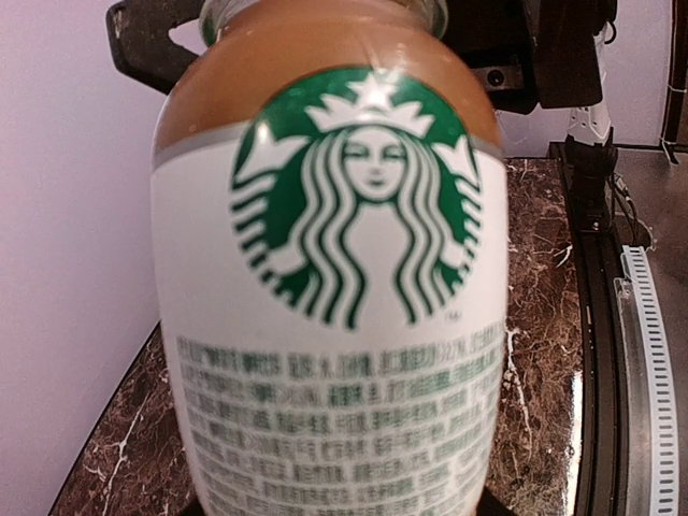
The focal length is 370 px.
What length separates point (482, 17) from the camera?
10.2 cm

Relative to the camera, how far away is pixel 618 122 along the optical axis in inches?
24.23

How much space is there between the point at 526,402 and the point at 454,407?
15.71 inches

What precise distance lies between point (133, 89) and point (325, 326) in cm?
75.6

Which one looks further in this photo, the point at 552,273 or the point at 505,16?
the point at 552,273

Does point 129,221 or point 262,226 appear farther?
point 129,221

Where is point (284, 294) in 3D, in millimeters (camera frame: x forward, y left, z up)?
(47, 7, -4)

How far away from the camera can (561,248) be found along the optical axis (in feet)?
1.646

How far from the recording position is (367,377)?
48 mm

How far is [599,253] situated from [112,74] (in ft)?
2.942

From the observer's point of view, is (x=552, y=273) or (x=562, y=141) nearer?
(x=552, y=273)

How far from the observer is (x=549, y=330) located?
1.370ft

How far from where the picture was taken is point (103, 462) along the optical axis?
17.73 inches

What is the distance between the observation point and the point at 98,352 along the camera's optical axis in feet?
1.817

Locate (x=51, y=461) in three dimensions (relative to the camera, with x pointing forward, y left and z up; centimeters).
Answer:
(43.6, 49.1, -34.9)

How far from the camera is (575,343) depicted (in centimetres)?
39.0

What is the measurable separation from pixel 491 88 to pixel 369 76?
8.9cm

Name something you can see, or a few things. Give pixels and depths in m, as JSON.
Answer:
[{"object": "white label", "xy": [334, 302], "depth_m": 0.047}]
